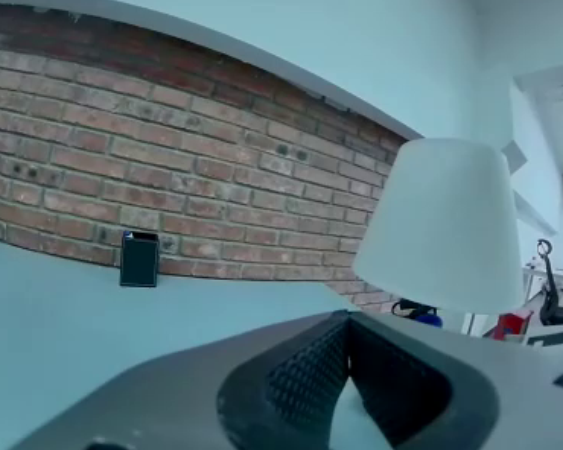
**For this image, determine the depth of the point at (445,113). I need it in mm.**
Approximately 852 millimetres

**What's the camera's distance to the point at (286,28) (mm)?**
Approximately 560 millimetres

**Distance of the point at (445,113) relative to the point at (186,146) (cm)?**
Approximately 113.7 centimetres

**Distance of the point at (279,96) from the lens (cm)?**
Approximately 72.4 centimetres

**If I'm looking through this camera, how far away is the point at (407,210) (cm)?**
Approximately 20.9 centimetres

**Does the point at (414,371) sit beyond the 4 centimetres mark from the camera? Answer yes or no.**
Yes

